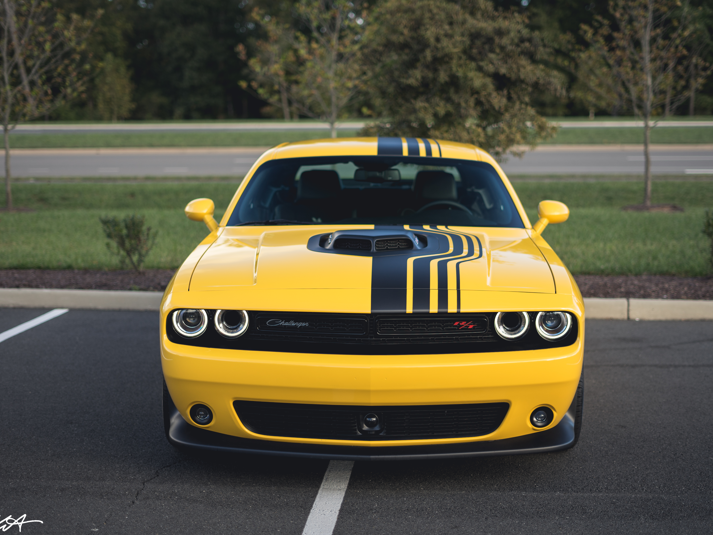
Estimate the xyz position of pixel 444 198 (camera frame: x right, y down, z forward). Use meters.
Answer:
(0.59, -0.46, 4.47)

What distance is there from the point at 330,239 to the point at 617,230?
295 inches

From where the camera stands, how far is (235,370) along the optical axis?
274 cm

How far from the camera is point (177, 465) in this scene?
3281 mm

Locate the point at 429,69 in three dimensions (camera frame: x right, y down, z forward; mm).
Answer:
(1103, -3005, 10038)

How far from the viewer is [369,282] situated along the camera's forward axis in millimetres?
2847

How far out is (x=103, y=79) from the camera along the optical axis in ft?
137

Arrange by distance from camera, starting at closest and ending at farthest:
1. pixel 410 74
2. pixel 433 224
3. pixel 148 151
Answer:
1. pixel 433 224
2. pixel 410 74
3. pixel 148 151

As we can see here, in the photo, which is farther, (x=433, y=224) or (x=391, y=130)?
(x=391, y=130)

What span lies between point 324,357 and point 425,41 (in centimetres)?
818

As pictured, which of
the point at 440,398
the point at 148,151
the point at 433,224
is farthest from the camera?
the point at 148,151

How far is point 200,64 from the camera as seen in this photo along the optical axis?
54.2m

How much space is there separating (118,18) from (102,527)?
192ft

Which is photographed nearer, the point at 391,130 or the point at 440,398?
the point at 440,398

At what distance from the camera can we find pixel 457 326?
110 inches

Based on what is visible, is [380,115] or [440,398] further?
[380,115]

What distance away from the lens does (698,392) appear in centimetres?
422

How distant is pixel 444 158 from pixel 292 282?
6.05 ft

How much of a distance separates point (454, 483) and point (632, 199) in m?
11.2

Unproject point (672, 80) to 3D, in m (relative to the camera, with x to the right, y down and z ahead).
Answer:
(5.54, -3.28, 11.51)

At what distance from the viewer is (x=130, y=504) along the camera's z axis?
9.52ft

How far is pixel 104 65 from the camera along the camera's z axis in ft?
119

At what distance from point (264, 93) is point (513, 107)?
4933 millimetres
